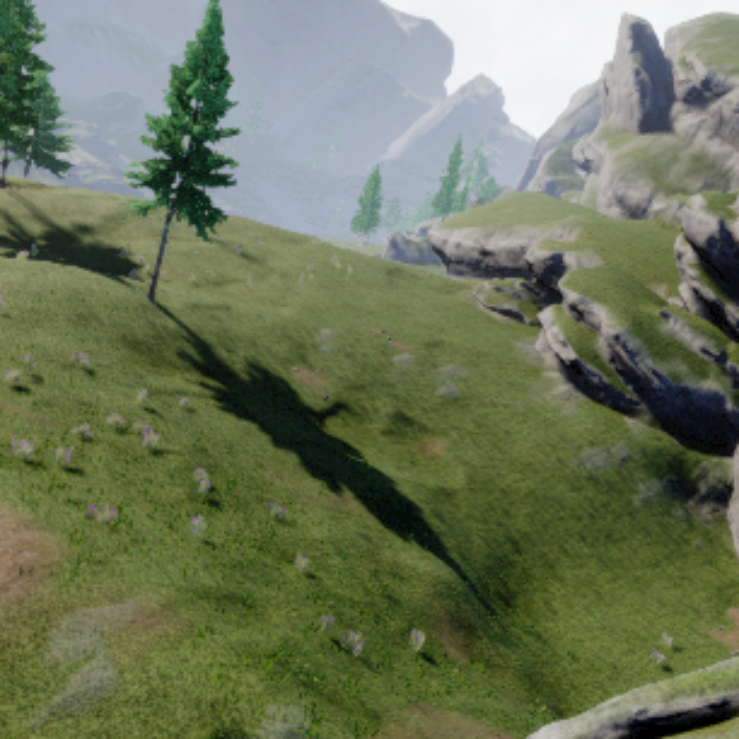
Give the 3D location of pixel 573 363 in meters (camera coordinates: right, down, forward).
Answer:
(12.79, -0.38, 46.28)

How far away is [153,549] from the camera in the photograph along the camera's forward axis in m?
22.8

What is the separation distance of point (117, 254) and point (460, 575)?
3137cm

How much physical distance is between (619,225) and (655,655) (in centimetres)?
3881

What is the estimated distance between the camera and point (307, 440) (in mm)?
36136

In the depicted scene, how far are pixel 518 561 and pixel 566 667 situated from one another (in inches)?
243

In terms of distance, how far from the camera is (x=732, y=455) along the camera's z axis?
140 ft

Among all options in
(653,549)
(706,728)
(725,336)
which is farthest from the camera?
(725,336)

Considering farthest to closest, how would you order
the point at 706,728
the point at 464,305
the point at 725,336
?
1. the point at 464,305
2. the point at 725,336
3. the point at 706,728

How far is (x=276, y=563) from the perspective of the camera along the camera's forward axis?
1027 inches

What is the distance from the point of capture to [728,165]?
67.9m

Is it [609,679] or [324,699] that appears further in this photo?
[609,679]

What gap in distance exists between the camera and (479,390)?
149 feet

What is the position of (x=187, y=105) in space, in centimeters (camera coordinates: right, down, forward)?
(-838, -1286, 3932)

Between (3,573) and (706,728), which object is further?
(3,573)

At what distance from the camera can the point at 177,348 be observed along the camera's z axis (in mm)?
39498

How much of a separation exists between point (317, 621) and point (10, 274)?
82.7ft

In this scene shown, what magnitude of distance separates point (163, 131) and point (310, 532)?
2098cm

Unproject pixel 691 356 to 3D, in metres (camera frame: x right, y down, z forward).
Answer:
(19.96, -0.79, 44.78)

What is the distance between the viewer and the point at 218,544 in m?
25.2

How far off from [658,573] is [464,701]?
17.1 meters

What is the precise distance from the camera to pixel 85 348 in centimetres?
3560

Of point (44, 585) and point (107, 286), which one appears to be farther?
point (107, 286)
